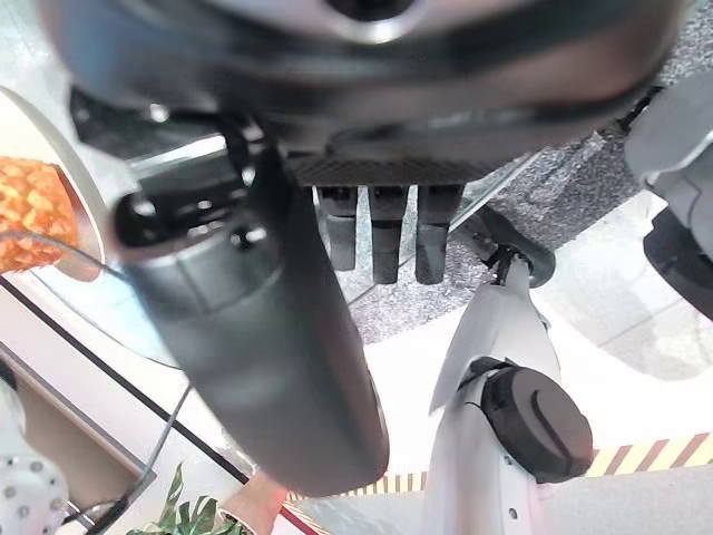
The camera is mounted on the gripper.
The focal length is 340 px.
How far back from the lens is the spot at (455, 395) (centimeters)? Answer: 25.7
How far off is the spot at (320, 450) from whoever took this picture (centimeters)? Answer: 7.2
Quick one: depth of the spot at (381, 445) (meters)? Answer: 0.086
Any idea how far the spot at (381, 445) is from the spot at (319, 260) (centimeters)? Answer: 5.4
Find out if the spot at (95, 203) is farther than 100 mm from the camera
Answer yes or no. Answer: yes
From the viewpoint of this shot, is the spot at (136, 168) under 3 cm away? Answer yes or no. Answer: no
